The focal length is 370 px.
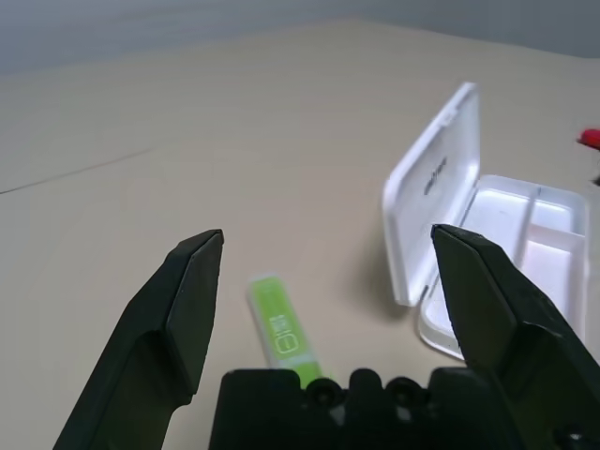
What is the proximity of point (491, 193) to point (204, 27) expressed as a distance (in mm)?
776

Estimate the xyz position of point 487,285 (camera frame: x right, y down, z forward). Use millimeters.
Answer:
(45, 15, 87)

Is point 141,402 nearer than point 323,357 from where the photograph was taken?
Yes

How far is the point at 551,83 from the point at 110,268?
0.632 metres

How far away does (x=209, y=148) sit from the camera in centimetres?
42.7

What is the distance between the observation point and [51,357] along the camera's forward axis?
8.67 inches

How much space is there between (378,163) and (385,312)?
7.52 inches

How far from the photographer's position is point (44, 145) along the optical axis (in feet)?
1.496

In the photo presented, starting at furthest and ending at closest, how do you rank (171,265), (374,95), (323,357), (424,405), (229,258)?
(374,95), (229,258), (323,357), (171,265), (424,405)

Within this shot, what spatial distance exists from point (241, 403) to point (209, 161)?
36.6 cm

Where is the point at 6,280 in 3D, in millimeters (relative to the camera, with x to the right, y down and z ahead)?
(-220, 42, 272)

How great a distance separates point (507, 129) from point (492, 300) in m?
0.423

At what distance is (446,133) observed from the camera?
266 mm

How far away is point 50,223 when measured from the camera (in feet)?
1.071

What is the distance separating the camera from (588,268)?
0.259 m

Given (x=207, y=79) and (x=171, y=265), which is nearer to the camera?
(x=171, y=265)

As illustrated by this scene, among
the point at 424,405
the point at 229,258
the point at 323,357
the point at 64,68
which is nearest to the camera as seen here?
the point at 424,405

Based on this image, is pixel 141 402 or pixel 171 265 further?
pixel 171 265

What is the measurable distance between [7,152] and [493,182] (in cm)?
54.8

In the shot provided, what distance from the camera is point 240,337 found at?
22.8cm

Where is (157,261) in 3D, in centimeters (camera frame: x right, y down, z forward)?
(-11.0, 2.8, 28.3)

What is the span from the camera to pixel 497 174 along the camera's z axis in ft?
1.180

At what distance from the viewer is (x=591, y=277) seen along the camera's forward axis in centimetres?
25.3
